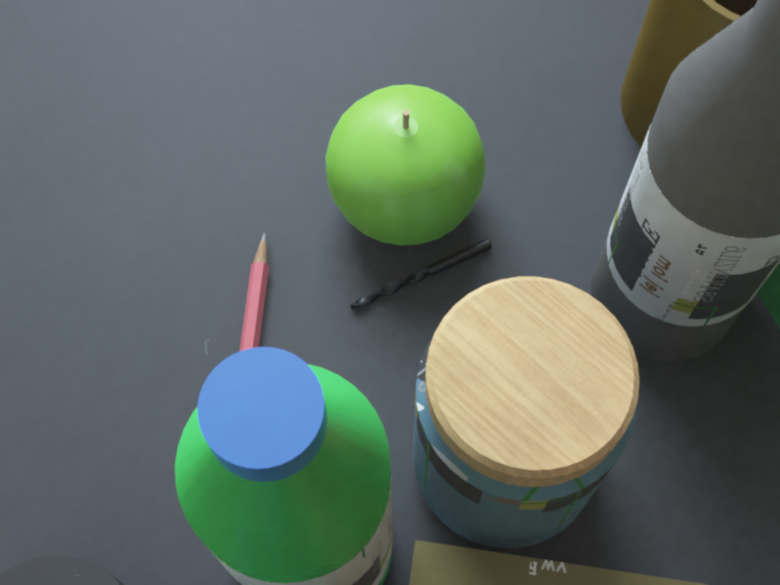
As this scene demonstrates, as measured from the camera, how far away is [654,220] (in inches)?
14.50

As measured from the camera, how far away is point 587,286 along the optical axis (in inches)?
18.38

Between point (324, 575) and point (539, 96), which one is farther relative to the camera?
point (539, 96)

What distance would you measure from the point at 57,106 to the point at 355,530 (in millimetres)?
288

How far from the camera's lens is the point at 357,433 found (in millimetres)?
298

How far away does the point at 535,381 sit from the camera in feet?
1.112

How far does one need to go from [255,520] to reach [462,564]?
12.9 centimetres

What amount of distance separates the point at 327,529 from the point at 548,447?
0.248ft

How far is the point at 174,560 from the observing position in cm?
42.4

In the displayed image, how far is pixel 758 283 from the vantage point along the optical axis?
1.285 ft

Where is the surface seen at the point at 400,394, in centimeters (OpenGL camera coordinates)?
(0.4, -4.1, -44.9)

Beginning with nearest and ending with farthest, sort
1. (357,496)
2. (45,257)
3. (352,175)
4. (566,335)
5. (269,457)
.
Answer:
(269,457)
(357,496)
(566,335)
(352,175)
(45,257)

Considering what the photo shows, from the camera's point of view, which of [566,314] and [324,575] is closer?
[324,575]

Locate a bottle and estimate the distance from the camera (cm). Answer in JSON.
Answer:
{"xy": [287, 474], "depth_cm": 26.7}

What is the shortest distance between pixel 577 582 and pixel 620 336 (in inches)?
3.94

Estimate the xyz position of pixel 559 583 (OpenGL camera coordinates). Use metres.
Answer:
(0.060, -0.102, -0.391)

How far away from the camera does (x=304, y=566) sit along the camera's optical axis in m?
0.300

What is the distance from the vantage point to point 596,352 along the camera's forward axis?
34.3 cm
